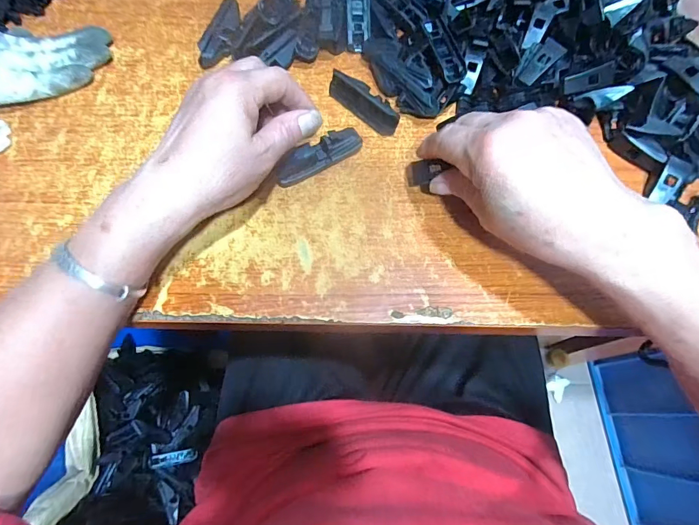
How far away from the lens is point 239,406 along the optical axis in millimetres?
390

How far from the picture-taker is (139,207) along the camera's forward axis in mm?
221

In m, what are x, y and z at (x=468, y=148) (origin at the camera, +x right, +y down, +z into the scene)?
(0.068, -0.065, 0.225)

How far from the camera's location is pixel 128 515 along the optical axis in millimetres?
629

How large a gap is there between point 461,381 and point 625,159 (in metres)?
0.254

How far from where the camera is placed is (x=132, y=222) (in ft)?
0.715

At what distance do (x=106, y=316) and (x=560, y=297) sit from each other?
293 millimetres

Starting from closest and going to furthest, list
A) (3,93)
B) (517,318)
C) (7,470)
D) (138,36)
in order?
(7,470) < (517,318) < (3,93) < (138,36)

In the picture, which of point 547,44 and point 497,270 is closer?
point 497,270

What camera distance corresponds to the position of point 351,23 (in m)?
0.356

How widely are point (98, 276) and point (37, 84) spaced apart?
22.7 cm

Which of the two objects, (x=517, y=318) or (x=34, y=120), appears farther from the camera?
(x=34, y=120)

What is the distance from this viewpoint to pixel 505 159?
0.695 feet

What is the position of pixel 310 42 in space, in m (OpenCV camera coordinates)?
(-0.035, -0.195, 0.348)

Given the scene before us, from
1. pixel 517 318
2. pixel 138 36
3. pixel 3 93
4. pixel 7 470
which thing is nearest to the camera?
pixel 7 470

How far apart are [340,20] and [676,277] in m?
0.323

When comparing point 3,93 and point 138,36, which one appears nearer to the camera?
point 3,93

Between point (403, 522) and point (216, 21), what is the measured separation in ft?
1.345

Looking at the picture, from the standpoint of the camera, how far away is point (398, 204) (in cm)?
30.5

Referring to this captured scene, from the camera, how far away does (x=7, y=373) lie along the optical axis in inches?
7.81

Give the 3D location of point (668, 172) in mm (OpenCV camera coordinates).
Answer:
(243, -69, 299)

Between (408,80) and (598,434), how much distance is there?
0.823 m

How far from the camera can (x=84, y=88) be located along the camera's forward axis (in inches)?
13.61
